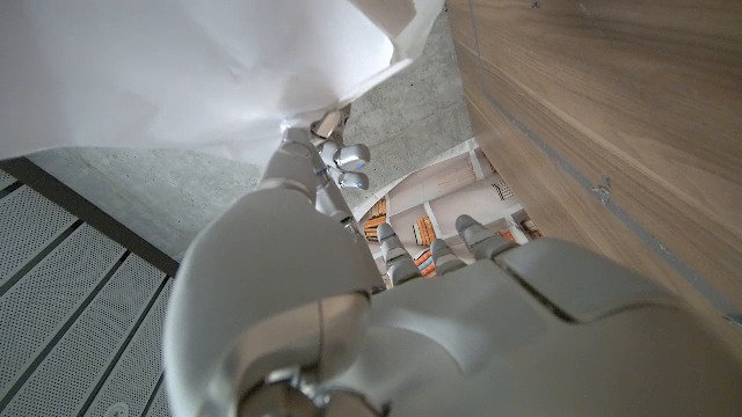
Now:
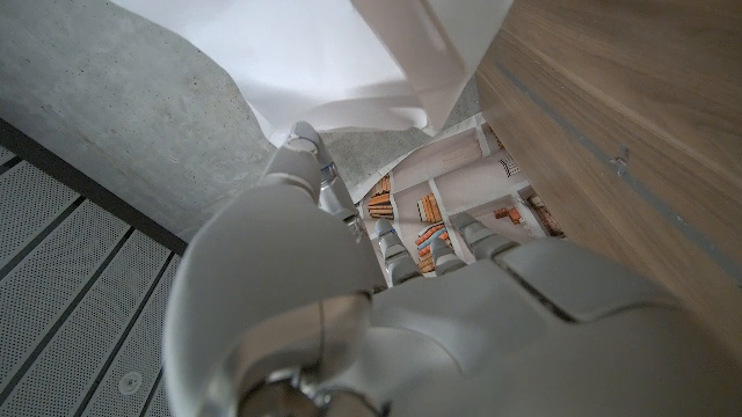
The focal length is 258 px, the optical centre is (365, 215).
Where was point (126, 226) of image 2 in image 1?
[123, 249]
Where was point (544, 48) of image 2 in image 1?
[526, 81]
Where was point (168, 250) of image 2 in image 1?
[164, 273]
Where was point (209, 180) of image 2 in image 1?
[207, 203]
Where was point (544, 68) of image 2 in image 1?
[528, 100]
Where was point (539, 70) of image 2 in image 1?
[524, 101]
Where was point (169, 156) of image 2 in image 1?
[169, 180]
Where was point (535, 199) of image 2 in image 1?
[528, 223]
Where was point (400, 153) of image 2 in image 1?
[396, 176]
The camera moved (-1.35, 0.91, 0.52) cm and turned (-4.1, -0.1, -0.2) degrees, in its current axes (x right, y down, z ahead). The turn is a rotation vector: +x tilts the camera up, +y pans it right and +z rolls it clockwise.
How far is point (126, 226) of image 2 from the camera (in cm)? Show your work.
In image 1: (123, 249)
Lens distortion: small
Corrected for the turn = (123, 249) rotated by (4.1, 0.1, 0.2) degrees = (125, 229)
Disparity in y = 229 - 226 = 3 px, too small to triangulate
Depth: about 115.7 cm
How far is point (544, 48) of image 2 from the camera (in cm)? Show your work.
In image 1: (526, 81)
Lens distortion: small, but non-square pixels can throw off triangulation
Depth: about 40.9 cm
